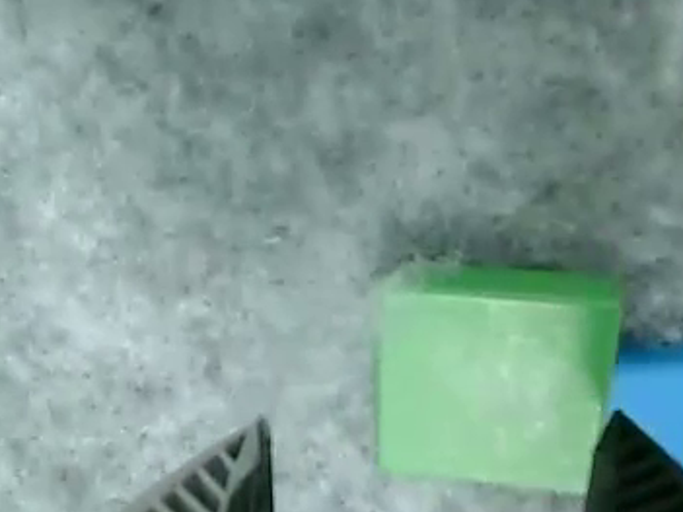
| the point at (633, 232) ↔ the green square at (497, 376) distance | 28 mm |
| lens-to-green square at (497, 376) distance | 124 mm |
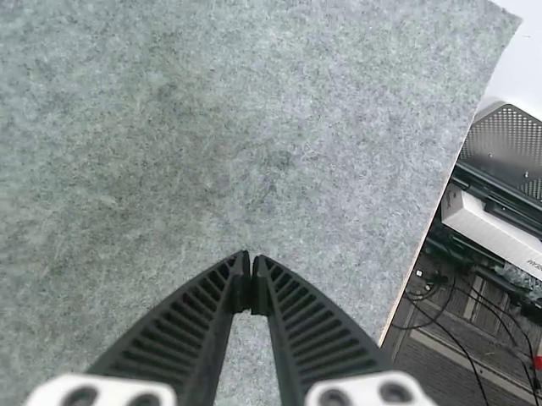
| the grey box at (504, 153) ↔ the point at (350, 360) distance | 856 mm |
| lens-to-grey box at (504, 153) distance | 792 mm |
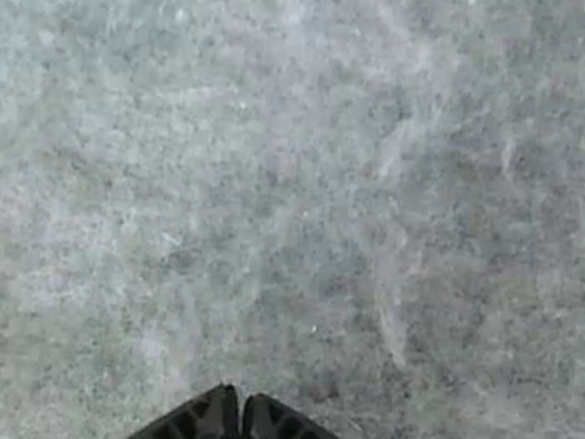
| the point at (182, 51) ↔ the point at (572, 428) distance | 108 mm |
| lens-to-point at (182, 51) distance | 151 mm |
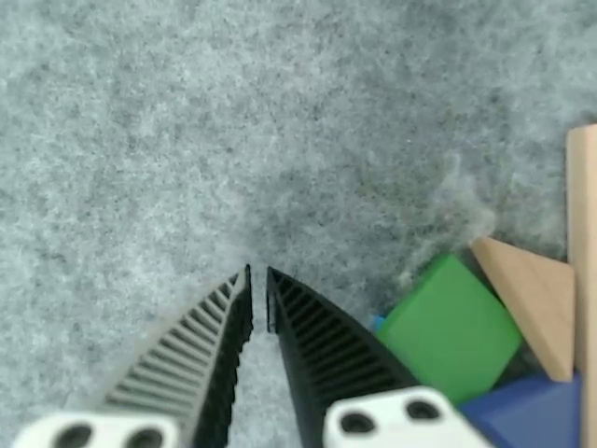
| the point at (455, 360) ↔ the green square at (451, 326) distance | 9 mm |
| lens-to-point at (81, 419) distance | 70 mm |
